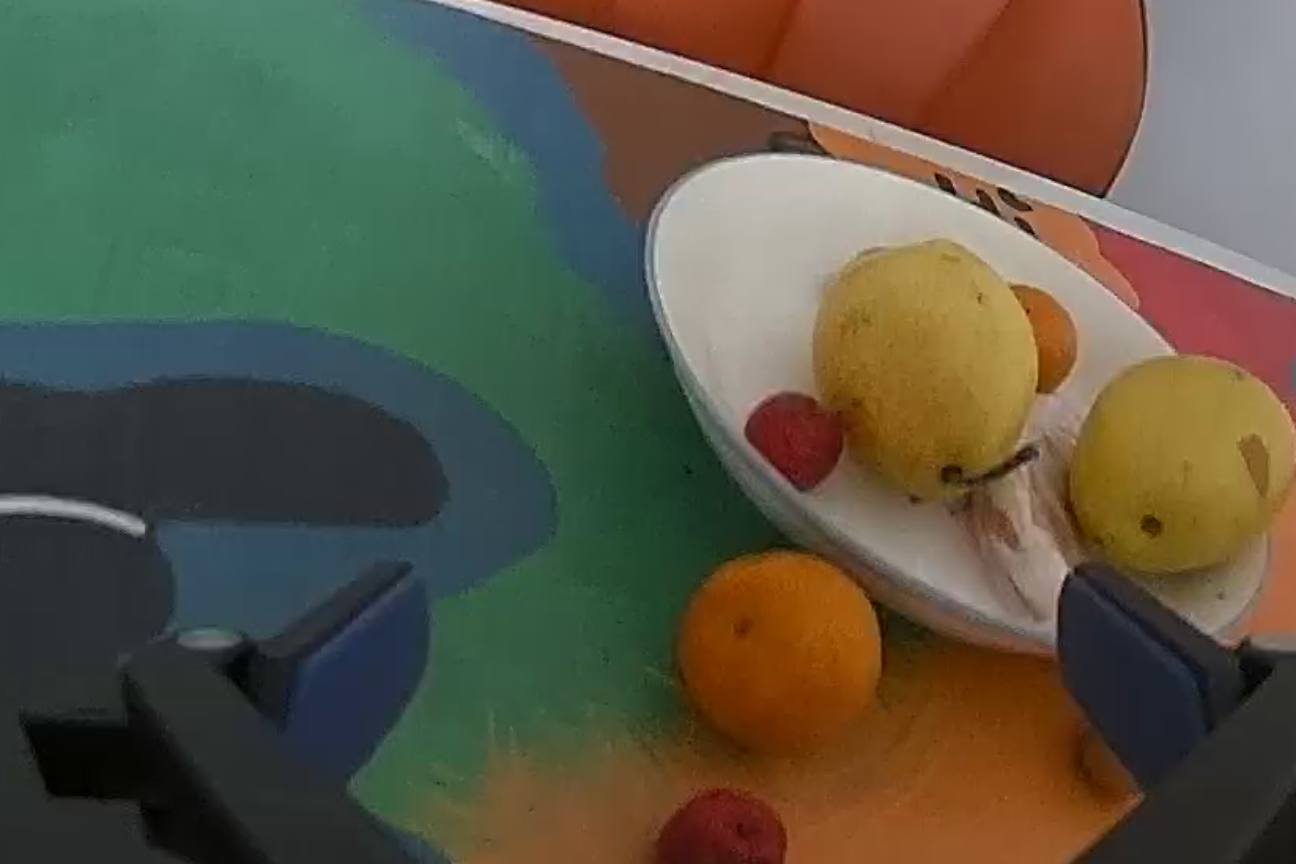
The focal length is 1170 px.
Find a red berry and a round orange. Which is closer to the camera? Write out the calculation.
Red berry: at (723, 847), depth ≈ 19.5 cm
Round orange: at (775, 647), depth ≈ 22.2 cm
Compare the depths: 19.5 < 22.2
Closer: red berry
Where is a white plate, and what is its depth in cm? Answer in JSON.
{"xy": [748, 243], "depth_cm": 35.3}
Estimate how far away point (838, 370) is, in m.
0.301
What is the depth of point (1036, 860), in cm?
24.1
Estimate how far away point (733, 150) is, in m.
0.461
